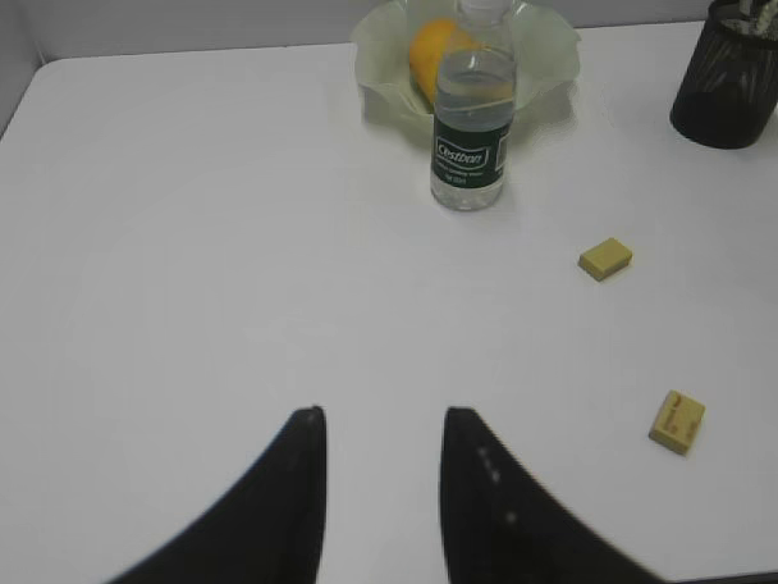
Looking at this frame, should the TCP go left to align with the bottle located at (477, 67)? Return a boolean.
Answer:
false
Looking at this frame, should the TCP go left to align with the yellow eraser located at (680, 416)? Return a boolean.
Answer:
false
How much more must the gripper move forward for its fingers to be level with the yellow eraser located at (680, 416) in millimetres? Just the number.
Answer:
215
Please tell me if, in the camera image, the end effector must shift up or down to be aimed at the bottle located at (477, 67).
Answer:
up
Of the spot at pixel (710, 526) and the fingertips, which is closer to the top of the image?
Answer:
the fingertips
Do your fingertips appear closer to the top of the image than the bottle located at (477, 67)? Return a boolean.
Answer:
false
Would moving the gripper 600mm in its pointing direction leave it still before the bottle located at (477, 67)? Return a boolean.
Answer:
false
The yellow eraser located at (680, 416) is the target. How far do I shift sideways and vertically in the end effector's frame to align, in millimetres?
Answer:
right by 176; down by 131
